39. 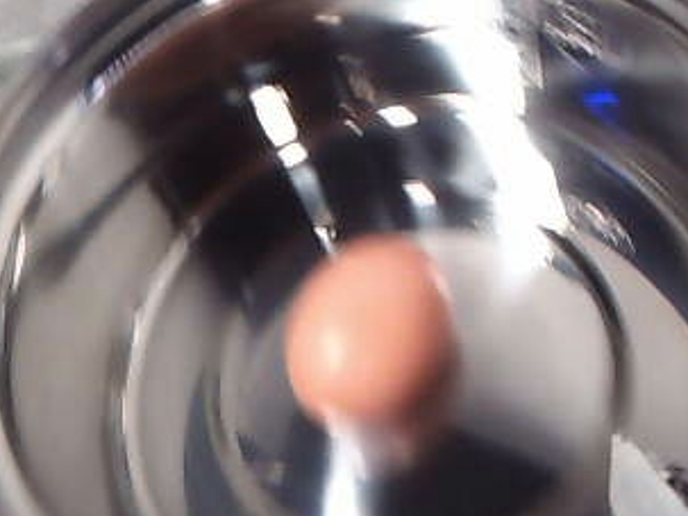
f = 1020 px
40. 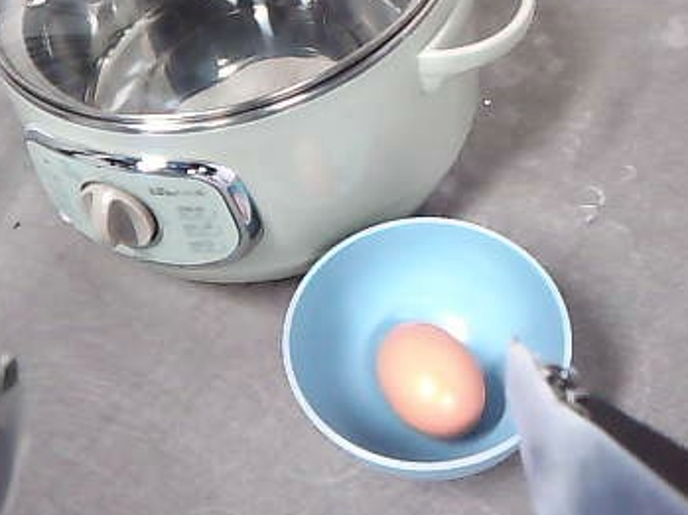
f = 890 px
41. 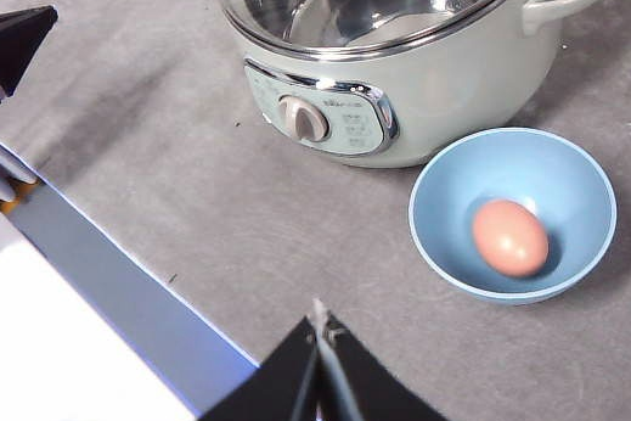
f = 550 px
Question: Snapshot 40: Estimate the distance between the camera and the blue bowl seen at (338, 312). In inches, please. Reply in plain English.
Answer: About 16.3 inches from the camera.

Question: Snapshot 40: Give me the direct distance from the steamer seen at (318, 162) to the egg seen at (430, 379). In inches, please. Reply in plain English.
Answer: About 4.1 inches apart.

